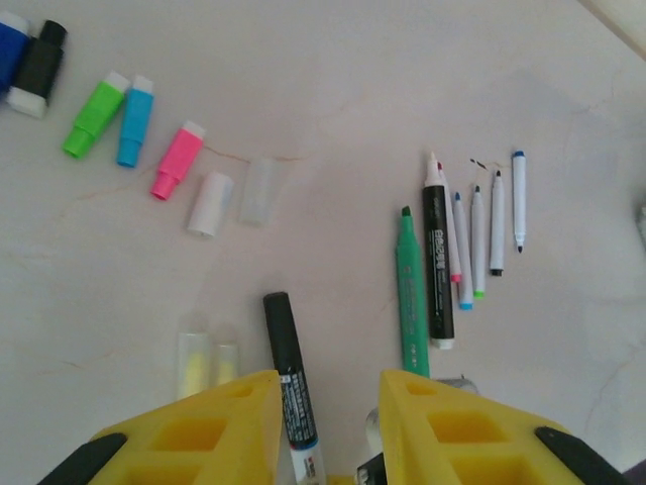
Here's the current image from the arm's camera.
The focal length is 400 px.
### In this picture, the pink highlighter is left of the gripper or right? Reply in plain English.
The pink highlighter? left.

### In this picture, the green marker at [99, 110] is left of the gripper or right? Reply in plain English.
The green marker at [99, 110]? left.

### In this picture, the black pen cap at [284, 338] is left of the gripper or right? Reply in plain English.
The black pen cap at [284, 338]? left.

### In this picture, the black marker at [436, 236] is left of the gripper or right? Reply in plain English.
The black marker at [436, 236]? right.

